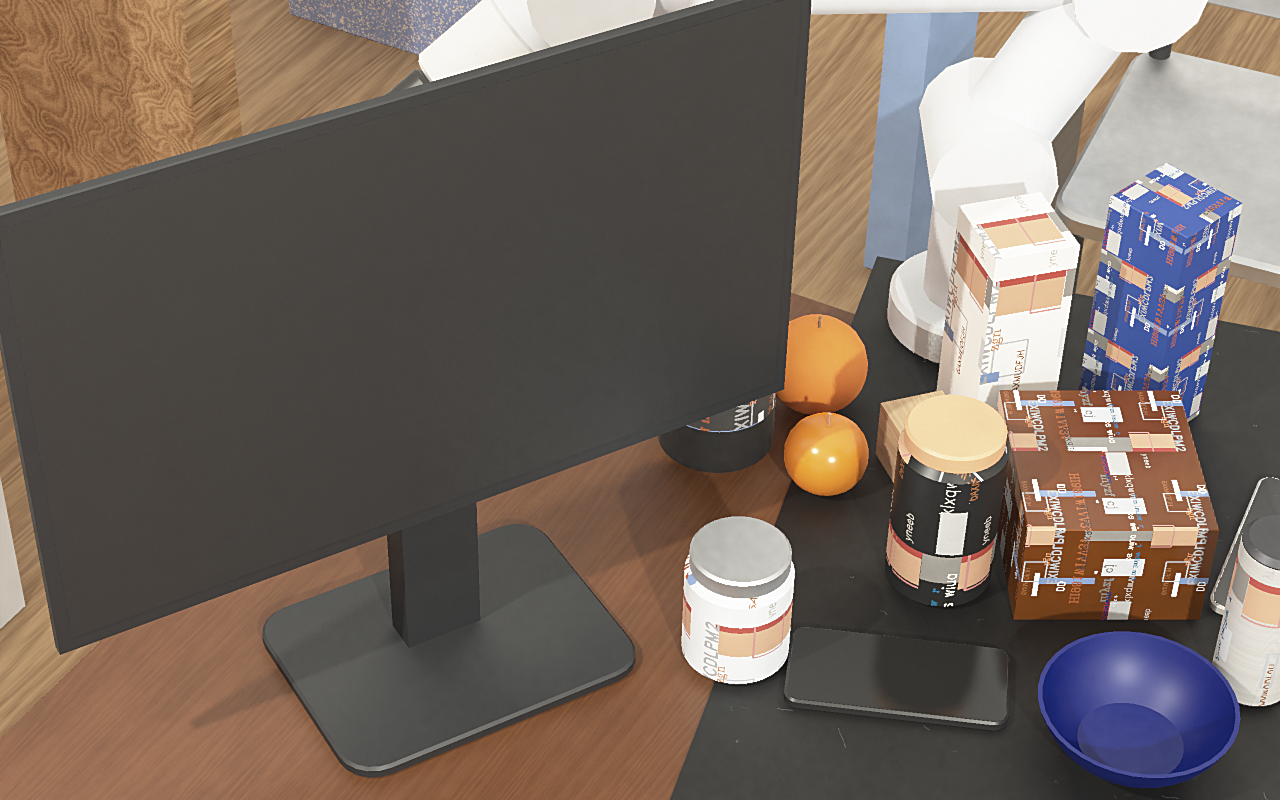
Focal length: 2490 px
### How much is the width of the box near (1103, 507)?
Around 0.5 feet

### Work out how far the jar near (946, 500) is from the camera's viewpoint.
Around 5.5 feet

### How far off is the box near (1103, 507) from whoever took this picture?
Around 5.6 feet

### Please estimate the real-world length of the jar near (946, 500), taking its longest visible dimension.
Around 0.5 feet

